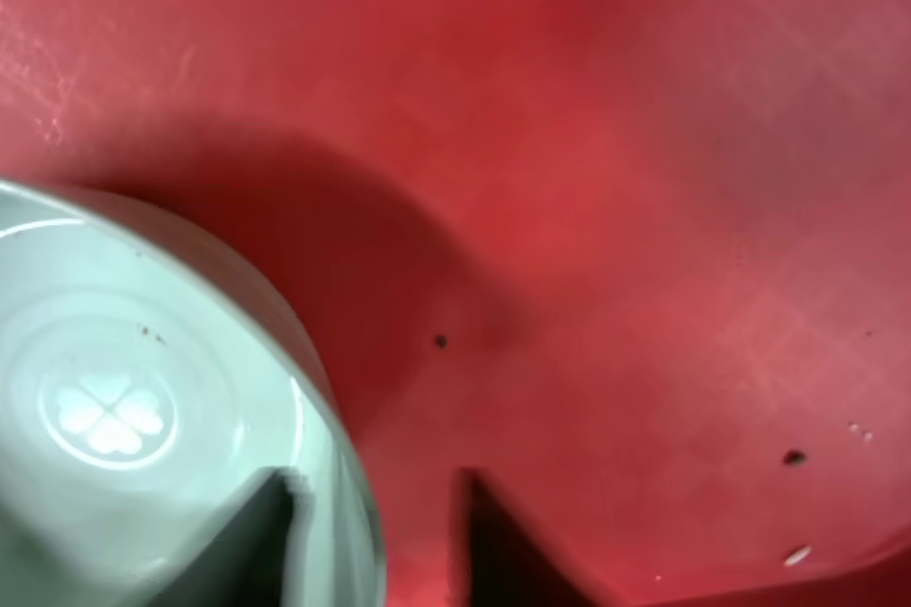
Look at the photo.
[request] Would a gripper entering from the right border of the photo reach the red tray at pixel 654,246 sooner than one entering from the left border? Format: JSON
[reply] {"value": "yes"}
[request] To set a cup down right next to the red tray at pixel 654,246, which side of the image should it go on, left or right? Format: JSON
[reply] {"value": "right"}
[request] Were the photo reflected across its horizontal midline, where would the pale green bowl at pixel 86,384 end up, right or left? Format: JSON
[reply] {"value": "left"}
